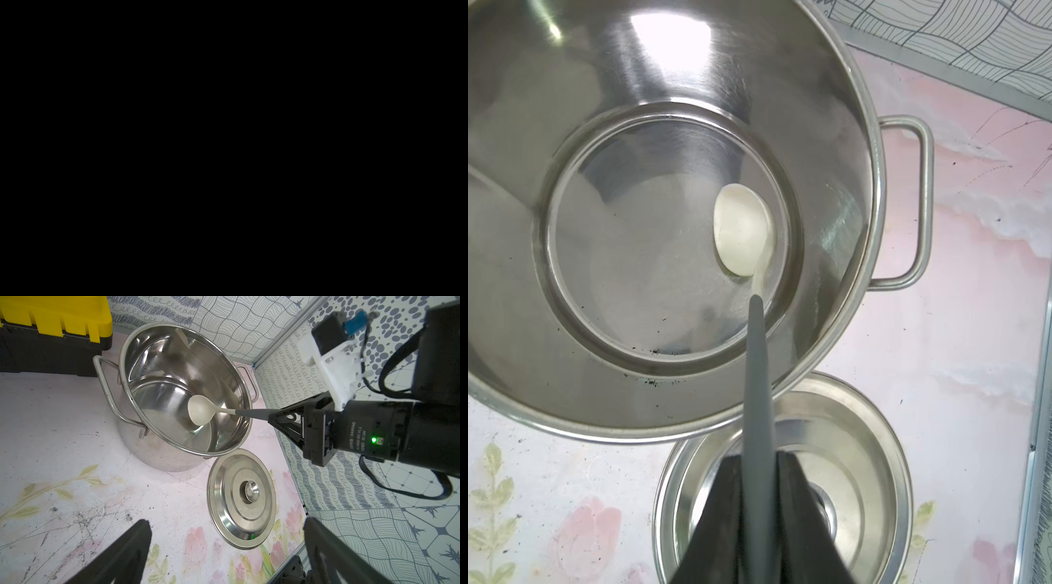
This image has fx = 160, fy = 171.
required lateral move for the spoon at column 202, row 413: Left
